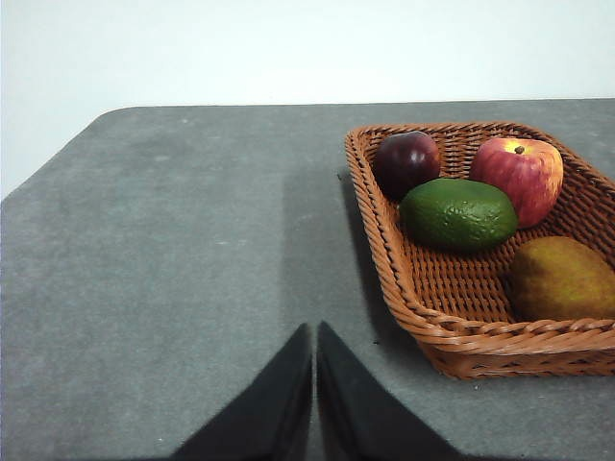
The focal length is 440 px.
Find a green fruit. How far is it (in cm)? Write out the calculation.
Location: (457, 215)
Edges: (399, 207), (516, 223)
Size in pixels = sqrt((516 - 399)**2 + (223 - 207)**2) = 118 px
True size ~ 8.5 cm
Depth = focal length * true size / size in pixels = 440 * 8.5 / 118 = 31.7 cm
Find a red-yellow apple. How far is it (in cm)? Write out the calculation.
Location: (524, 167)
Edges: (489, 140), (554, 204)
Size in pixels = sqrt((554 - 489)**2 + (204 - 140)**2) = 91 px
True size ~ 7.1 cm
Depth = focal length * true size / size in pixels = 440 * 7.1 / 91 = 34.3 cm
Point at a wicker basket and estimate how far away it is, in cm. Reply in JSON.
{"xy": [447, 298], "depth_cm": 29.7}
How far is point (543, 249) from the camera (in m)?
0.270
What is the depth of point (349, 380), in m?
0.089
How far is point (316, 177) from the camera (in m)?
0.475
